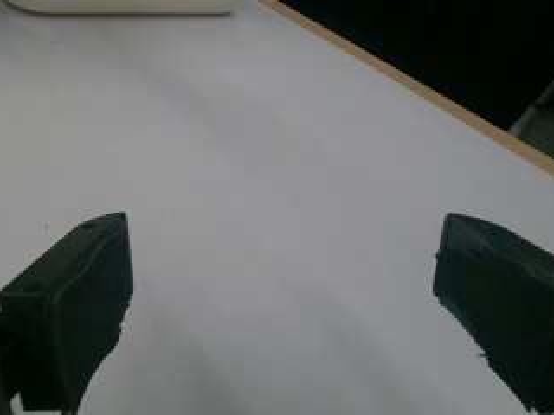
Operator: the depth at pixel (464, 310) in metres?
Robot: 0.090
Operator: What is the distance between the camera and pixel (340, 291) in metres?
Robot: 0.186
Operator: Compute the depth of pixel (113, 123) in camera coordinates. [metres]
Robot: 0.228
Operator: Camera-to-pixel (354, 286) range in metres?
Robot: 0.191
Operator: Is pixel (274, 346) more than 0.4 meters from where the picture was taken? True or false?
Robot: false
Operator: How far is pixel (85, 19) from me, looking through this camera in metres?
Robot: 0.323
